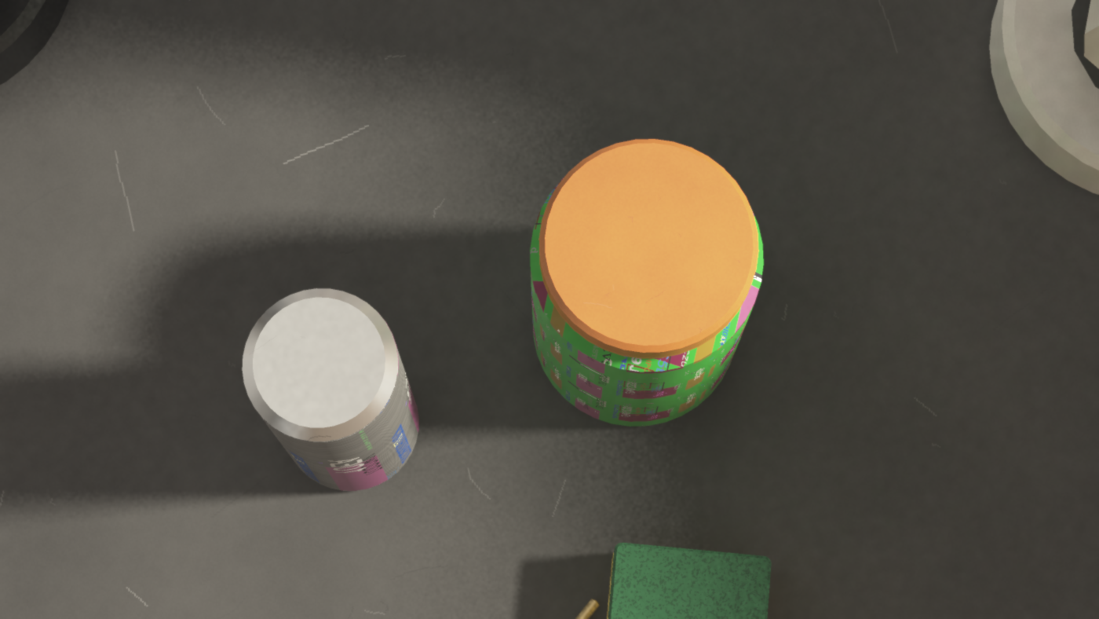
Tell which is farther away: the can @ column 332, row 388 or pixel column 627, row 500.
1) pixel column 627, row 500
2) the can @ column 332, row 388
1) pixel column 627, row 500
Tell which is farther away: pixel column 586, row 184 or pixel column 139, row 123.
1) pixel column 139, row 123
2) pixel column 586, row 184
1) pixel column 139, row 123
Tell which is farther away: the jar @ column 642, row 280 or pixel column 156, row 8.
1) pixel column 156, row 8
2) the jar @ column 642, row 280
1) pixel column 156, row 8
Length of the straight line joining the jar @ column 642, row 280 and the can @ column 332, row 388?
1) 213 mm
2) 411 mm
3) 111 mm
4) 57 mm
3) 111 mm
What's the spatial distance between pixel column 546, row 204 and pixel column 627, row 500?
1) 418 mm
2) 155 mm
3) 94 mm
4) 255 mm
2) 155 mm
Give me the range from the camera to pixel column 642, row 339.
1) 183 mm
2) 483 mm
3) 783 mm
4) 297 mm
3) 783 mm
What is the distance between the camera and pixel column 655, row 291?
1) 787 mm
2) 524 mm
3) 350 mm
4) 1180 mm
1) 787 mm
